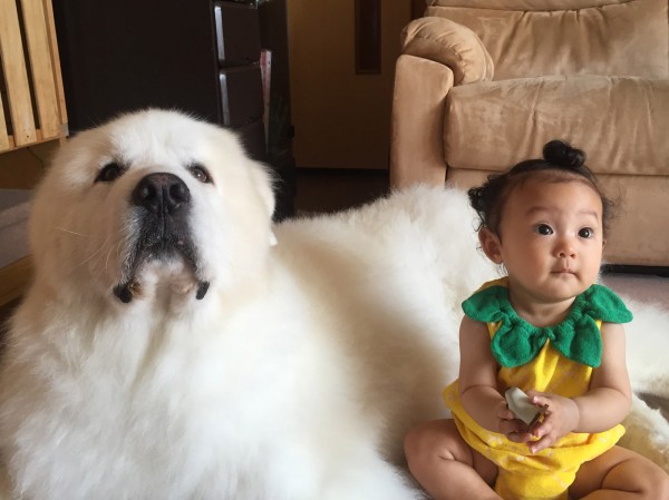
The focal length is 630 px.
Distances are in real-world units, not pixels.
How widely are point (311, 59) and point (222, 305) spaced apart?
423 cm

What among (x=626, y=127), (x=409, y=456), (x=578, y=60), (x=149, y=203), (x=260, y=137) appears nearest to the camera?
(x=149, y=203)

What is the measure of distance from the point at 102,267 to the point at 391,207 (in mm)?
978

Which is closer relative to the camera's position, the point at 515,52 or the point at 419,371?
the point at 419,371

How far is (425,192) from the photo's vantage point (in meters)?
1.89

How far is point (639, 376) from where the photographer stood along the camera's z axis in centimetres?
162

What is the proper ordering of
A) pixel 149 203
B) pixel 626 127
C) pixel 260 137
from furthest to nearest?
1. pixel 260 137
2. pixel 626 127
3. pixel 149 203

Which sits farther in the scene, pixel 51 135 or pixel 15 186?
pixel 15 186

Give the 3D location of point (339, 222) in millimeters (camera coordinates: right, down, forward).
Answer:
(14, -78, 1778)

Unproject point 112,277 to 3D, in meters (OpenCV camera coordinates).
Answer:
(-0.35, 0.04, 1.01)

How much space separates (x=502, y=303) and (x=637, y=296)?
4.84 feet

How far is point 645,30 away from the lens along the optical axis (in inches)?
141

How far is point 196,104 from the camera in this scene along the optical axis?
8.49ft

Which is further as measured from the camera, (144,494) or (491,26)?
(491,26)

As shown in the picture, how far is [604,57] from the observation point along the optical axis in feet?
11.8

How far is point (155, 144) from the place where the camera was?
1139mm

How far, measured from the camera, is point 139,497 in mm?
1067

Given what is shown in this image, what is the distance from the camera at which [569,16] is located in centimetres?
381

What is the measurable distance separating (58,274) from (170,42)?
66.9 inches

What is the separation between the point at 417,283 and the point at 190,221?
2.53 ft

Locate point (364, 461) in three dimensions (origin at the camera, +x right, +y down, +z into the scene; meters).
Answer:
(0.06, 0.40, 1.19)

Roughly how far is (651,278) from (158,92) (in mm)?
2225

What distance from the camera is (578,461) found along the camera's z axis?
3.81 feet
